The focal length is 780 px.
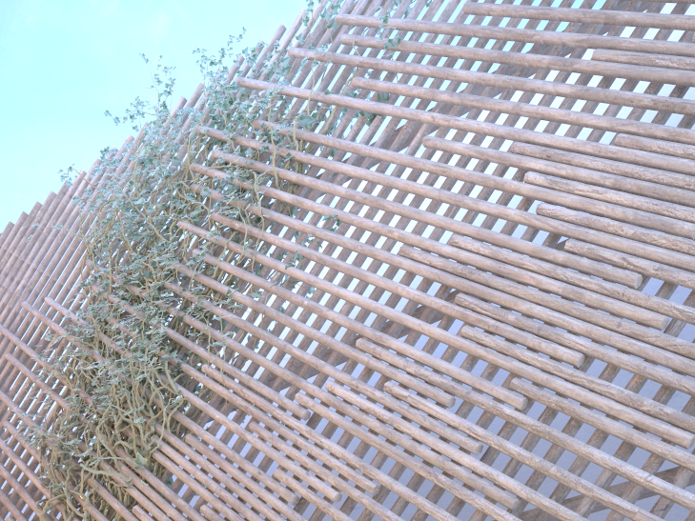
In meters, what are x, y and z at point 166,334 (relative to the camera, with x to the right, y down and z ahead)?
(-0.69, 0.26, 3.10)

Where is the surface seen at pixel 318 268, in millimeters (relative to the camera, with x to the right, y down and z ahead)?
(-99, 29, 2908)

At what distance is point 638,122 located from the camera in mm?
2400

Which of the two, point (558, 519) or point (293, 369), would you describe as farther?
point (293, 369)

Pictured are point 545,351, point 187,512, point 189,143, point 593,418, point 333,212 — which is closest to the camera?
point 593,418

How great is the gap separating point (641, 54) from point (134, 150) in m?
2.40

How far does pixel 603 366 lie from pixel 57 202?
2777mm

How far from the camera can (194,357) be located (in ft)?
9.92

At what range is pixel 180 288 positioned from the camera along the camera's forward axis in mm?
3197

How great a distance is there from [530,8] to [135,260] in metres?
1.71

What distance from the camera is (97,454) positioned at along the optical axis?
2.87 m

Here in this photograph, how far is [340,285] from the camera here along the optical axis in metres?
2.79

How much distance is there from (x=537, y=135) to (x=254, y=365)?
1.12 meters

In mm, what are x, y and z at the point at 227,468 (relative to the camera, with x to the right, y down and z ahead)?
(-391, 634, 2506)

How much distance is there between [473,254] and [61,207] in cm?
254

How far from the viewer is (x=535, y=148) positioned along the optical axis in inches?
101

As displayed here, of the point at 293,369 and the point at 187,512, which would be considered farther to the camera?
the point at 293,369

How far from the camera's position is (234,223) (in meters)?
3.21

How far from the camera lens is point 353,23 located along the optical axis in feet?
11.4

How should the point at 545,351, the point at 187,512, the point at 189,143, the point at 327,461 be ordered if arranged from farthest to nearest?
the point at 189,143 > the point at 187,512 > the point at 327,461 > the point at 545,351

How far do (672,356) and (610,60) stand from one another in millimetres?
1002

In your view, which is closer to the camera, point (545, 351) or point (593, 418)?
point (593, 418)

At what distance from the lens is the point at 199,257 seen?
3153 mm
